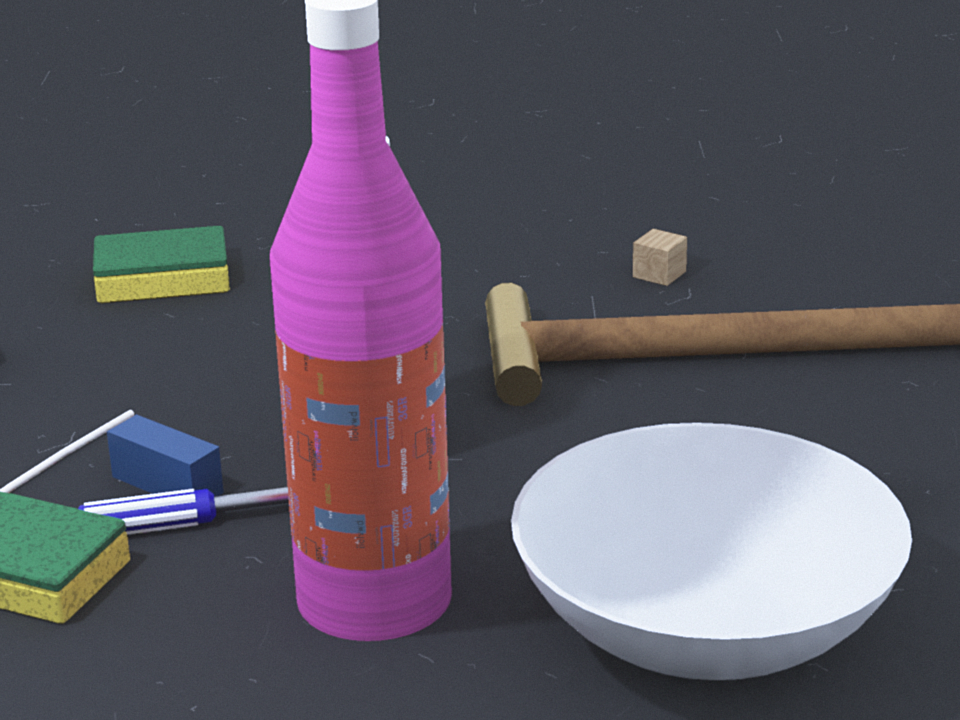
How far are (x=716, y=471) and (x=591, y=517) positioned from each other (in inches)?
2.78

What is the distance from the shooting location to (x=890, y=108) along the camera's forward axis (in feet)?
4.99

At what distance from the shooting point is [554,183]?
4.580 ft

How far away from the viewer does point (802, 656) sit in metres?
0.83

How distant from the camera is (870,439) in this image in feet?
3.47

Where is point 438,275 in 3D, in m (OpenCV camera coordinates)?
(-0.018, -0.038, 0.845)

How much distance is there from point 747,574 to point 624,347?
0.763 feet

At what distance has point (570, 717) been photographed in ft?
2.78

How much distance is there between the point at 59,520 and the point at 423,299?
246 millimetres

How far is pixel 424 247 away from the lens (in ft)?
2.73

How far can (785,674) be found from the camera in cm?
87.2

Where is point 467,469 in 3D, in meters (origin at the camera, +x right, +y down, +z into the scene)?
(-0.007, 0.060, 1.039)

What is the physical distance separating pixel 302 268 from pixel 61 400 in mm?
348

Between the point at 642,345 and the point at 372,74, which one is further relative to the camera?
the point at 642,345

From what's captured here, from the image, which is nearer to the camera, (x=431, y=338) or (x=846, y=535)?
(x=431, y=338)

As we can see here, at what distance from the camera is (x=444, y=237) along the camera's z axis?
1314 millimetres

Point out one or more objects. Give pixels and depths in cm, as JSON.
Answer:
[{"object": "hammer", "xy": [693, 335], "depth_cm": 113.4}, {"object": "bottle", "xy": [360, 357], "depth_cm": 83.1}]

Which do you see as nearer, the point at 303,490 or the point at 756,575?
the point at 303,490
